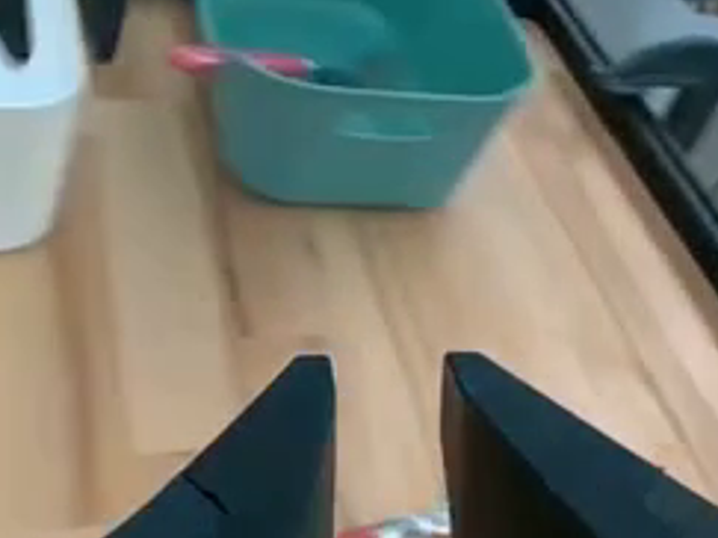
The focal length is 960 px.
which one closer to camera, point x=533, y=397 or point x=613, y=347? -> point x=533, y=397
Point x=589, y=285 and point x=75, y=518: which one is nearer to the camera? -> point x=75, y=518
Point x=246, y=161 is less than 200 mm from camera, true? Write 1 for yes and 0 for no. -> 0
Estimate the camera's range to point x=539, y=329. Give it in mm. -> 440 mm
Can you estimate how far point x=533, y=397 is from point x=75, y=518? Give it in mm. -> 264 mm
camera to point x=583, y=332 distance pls
Give it in mm. -> 446 mm
What is the true 3D distance from point x=589, y=285 to point x=246, y=161? Give it in mm. -> 176 mm
